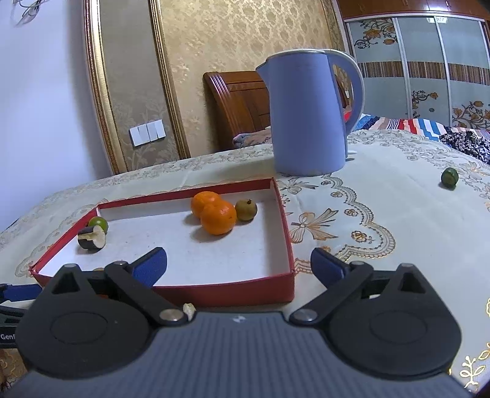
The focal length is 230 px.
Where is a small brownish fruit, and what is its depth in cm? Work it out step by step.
Position in the image: (245, 208)
Edges: (245, 199), (247, 221)
Size in the image = √((247 − 245)² + (221 − 199)²) = 22 px
Real size ≈ 2.7 cm
Distance = focal length × real size / size in the image = 230 × 2.7 / 22 = 28.2 cm
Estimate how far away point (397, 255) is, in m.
0.18
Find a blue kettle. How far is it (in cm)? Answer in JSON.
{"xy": [310, 130], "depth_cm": 38.1}
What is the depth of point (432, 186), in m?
0.27
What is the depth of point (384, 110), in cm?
278.3
